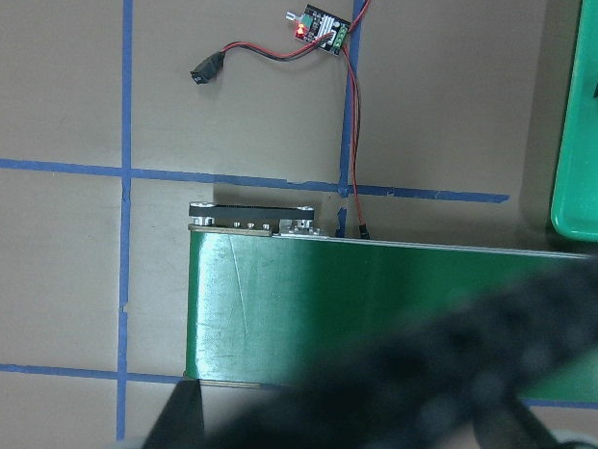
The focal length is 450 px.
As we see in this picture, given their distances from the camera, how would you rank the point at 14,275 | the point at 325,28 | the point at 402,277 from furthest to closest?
the point at 14,275, the point at 325,28, the point at 402,277

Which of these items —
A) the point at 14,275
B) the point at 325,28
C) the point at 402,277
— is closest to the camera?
the point at 402,277

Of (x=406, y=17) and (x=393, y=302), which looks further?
(x=406, y=17)

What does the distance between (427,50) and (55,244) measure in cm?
46.2

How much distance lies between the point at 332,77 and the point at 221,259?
226 mm

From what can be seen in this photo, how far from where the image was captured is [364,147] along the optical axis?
0.491 meters

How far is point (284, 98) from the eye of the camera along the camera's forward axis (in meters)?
0.483

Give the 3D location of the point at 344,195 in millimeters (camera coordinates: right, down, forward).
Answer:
(50, -33, 497)

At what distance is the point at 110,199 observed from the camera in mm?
497

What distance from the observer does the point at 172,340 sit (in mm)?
518

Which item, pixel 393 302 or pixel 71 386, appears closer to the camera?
pixel 393 302

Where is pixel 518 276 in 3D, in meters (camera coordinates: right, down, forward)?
(0.214, 0.050, 0.434)

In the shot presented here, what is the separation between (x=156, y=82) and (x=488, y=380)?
1.482 ft

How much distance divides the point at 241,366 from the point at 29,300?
26.7cm

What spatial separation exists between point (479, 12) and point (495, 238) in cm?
24.5

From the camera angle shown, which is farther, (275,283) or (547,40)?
(547,40)

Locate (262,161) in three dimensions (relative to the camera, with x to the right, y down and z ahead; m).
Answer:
(-0.040, -0.069, 0.492)

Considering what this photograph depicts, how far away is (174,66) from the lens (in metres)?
0.478

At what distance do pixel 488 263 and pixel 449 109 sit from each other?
0.567ft

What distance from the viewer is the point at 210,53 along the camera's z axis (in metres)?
0.476

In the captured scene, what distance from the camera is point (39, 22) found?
0.472m

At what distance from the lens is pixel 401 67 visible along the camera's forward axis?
0.480 meters

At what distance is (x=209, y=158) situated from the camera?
49.1 centimetres
